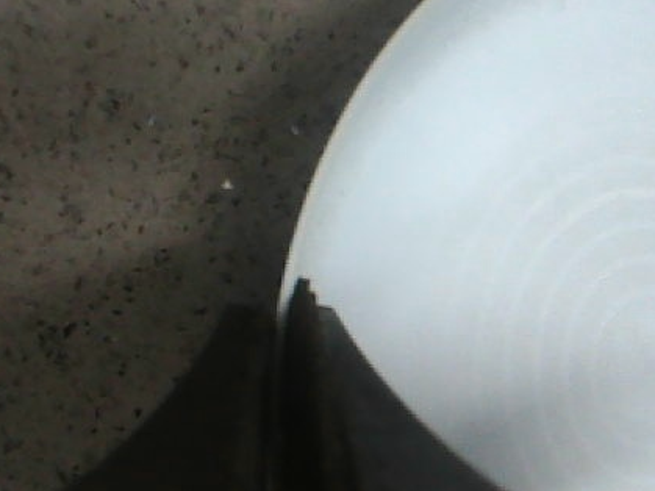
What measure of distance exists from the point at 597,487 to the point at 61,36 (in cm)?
15.2

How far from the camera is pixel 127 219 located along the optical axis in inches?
6.14

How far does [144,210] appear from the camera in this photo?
15.7cm

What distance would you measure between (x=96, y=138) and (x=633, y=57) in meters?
0.125

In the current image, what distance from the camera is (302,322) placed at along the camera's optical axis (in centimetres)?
11.7

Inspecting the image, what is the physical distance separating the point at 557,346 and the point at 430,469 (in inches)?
4.18

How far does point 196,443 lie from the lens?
80 millimetres

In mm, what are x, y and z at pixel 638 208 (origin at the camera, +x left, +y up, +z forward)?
(-72, 9, 184)

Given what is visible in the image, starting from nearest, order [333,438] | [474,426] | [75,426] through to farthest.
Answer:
[333,438]
[75,426]
[474,426]

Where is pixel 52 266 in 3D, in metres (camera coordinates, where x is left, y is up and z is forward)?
(0.055, -0.004, 0.150)

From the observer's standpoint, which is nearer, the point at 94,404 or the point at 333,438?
the point at 333,438

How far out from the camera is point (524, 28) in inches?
6.66

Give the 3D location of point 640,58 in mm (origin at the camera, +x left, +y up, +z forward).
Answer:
(-73, 44, 184)

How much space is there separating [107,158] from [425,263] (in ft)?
0.233

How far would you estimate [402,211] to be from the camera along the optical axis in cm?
16.3

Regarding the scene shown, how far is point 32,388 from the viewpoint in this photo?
0.147m

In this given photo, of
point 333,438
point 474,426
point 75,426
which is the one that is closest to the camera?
point 333,438

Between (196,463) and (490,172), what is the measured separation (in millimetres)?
115

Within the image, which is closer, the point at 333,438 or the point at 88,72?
the point at 333,438

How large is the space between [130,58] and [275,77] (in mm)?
32

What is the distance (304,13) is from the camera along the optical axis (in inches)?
6.78

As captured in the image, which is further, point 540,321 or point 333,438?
point 540,321

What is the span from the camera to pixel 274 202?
16.6cm
